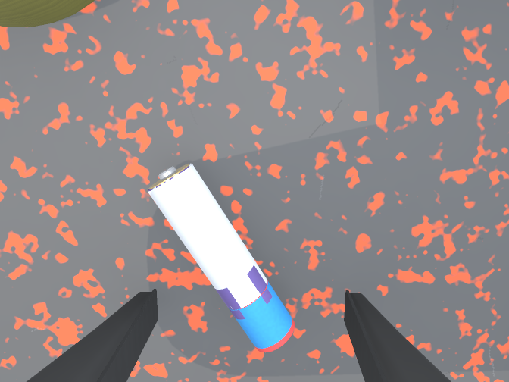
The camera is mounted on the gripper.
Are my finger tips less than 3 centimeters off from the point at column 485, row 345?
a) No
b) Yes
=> a
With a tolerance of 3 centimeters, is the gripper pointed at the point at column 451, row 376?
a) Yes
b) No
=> b
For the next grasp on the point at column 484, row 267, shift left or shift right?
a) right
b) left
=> a
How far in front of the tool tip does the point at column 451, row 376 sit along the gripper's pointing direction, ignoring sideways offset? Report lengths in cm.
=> 0.6 centimeters
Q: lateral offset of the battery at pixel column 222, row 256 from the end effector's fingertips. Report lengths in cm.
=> left: 0.5 centimeters
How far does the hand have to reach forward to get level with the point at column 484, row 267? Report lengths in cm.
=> 0.5 centimeters
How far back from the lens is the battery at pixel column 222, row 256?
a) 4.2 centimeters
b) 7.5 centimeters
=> b
